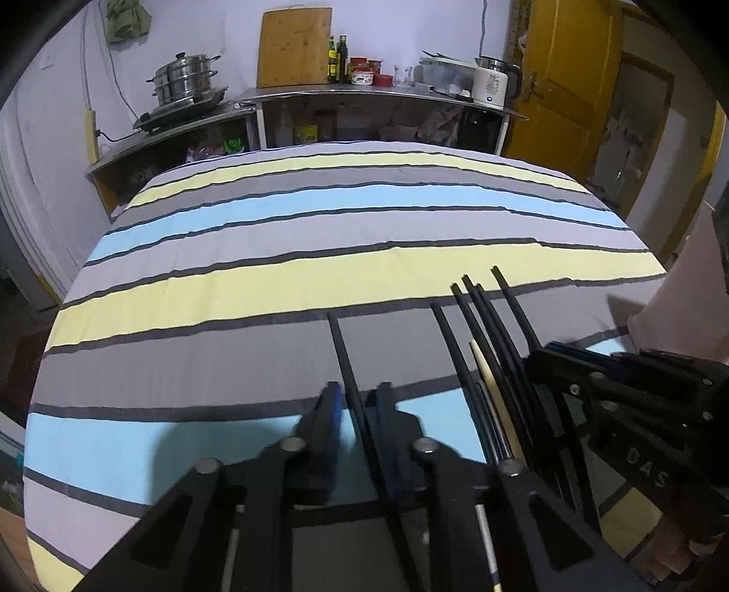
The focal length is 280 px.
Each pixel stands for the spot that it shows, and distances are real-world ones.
- spatial distance point 554,156 to point 193,335: 182 centimeters
- point 193,209 z distance from camera: 22 centimeters
- distance camera to point 307,317: 15 centimeters
- estimated depth of point 326,92: 70 centimeters
- distance camera to point 368,173: 27 centimeters
- depth order point 243,338 vs point 554,156 - farther: point 554,156
